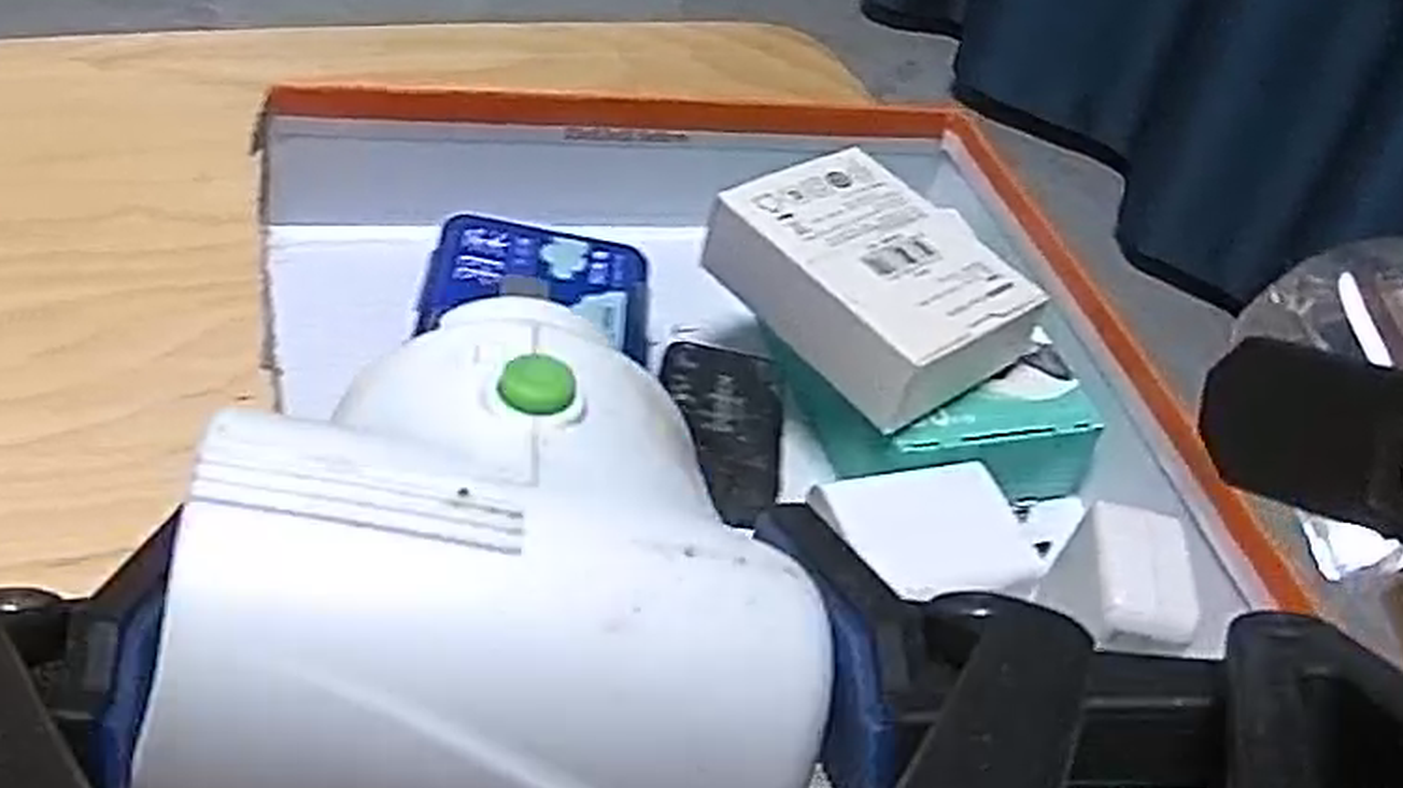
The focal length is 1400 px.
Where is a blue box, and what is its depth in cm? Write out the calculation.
Location: (481, 251)
Endpoints: (428, 270), (647, 300)
Span in pixels = √((647 − 428)² + (300 − 270)²) = 221 px
Physical span ≈ 5.5 cm
Depth = focal length × physical span / span in pixels = 1400 × 5.5 / 221 = 34.8 cm
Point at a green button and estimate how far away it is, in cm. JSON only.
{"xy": [531, 387], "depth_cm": 12.4}
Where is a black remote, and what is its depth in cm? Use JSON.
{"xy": [729, 404], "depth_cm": 34.0}
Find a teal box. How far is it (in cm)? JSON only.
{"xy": [1041, 445], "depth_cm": 33.5}
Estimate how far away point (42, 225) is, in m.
0.391
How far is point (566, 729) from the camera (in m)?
0.100
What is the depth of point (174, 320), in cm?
36.8
